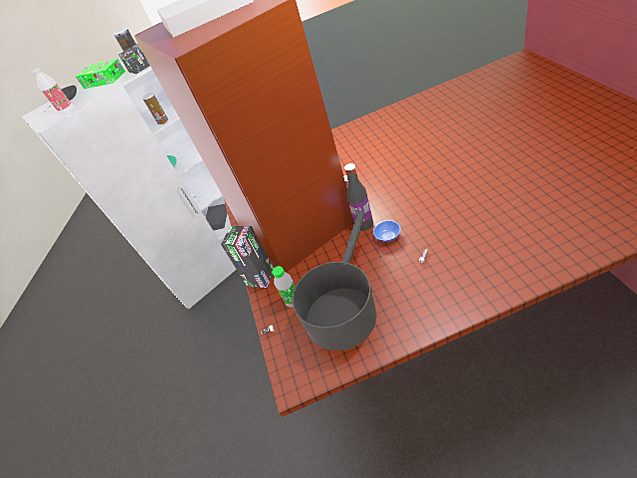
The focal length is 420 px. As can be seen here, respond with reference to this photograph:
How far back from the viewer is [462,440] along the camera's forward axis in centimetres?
157.7

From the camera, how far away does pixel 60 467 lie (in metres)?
1.925

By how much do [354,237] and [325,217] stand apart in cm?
16.7

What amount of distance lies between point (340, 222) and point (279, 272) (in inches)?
12.21

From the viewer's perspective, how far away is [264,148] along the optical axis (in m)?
1.026

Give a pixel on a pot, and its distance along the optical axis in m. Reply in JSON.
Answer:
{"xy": [336, 301], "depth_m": 1.159}

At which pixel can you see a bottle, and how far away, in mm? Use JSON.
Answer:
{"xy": [284, 285], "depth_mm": 1122}

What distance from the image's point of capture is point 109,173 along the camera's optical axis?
1.788 metres

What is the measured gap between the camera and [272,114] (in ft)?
3.254

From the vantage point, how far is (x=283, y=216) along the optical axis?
1168 mm

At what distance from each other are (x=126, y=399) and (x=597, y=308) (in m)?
2.221

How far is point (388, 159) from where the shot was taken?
153.5 centimetres

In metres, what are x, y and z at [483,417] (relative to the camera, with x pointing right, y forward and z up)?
(0.634, 1.612, -0.688)

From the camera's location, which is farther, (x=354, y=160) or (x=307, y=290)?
(x=354, y=160)

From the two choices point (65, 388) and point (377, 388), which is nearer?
point (377, 388)

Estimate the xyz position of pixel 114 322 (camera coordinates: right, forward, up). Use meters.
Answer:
(-1.200, 2.468, -0.490)

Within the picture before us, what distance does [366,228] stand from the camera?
4.315ft

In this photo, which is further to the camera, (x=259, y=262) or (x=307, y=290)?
(x=259, y=262)

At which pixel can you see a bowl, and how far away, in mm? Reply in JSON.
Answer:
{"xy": [386, 230], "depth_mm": 1292}

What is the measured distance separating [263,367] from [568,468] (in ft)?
4.168
